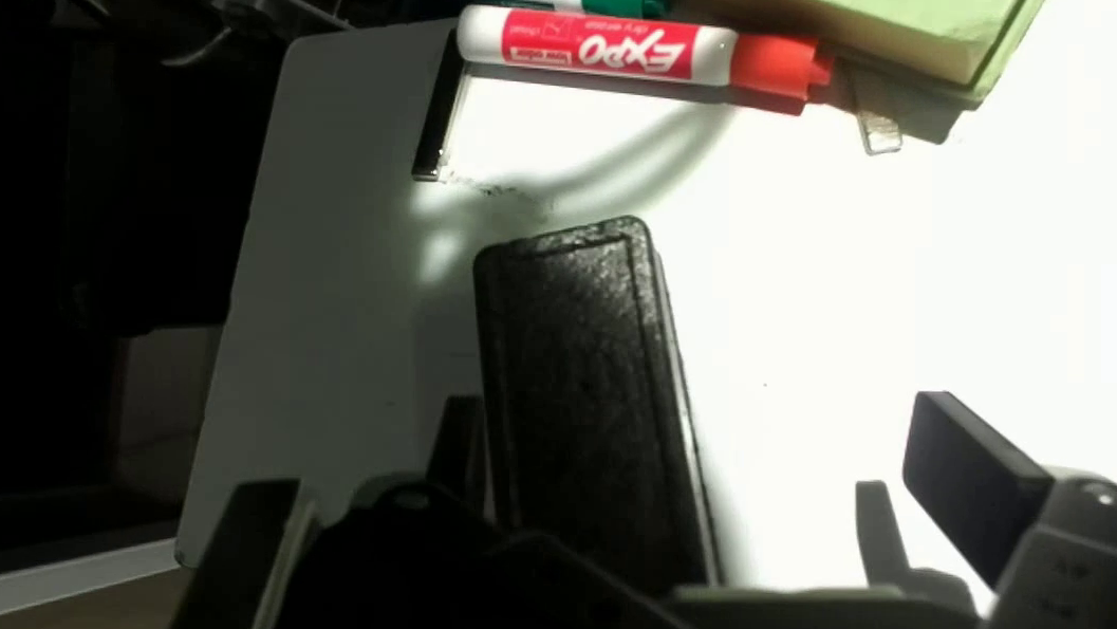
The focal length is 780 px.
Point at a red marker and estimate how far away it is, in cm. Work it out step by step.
Location: (628, 48)
Edges: (457, 29), (830, 71)
Span in pixels = sqrt((830 - 457)^2 + (71 - 29)^2) = 375 px
Physical span: about 11.8 cm
Distance from the camera = focal length * physical span / span in pixels = 780 * 11.8 / 375 = 24.5 cm
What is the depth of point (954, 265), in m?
0.210
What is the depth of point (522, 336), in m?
0.210
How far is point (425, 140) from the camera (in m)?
0.265
